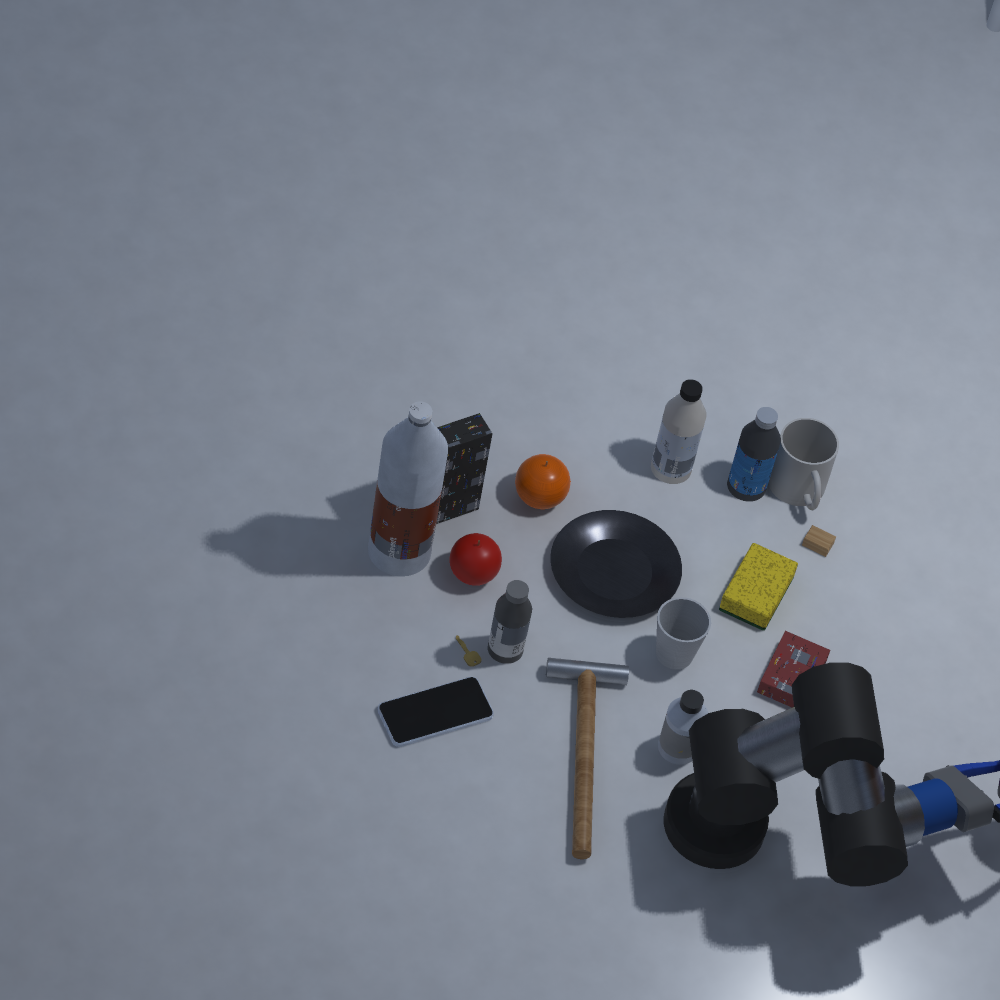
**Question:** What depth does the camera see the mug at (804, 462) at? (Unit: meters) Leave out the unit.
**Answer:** 4.33

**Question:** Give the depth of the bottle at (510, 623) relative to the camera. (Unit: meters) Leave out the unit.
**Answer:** 4.11

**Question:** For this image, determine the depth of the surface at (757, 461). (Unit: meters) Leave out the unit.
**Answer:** 4.33

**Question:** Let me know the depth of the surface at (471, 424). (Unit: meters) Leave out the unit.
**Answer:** 4.21

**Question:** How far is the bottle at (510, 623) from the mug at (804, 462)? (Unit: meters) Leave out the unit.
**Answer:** 0.52

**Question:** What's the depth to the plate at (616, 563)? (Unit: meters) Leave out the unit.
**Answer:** 4.31

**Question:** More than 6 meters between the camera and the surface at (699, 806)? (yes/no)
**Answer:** No.

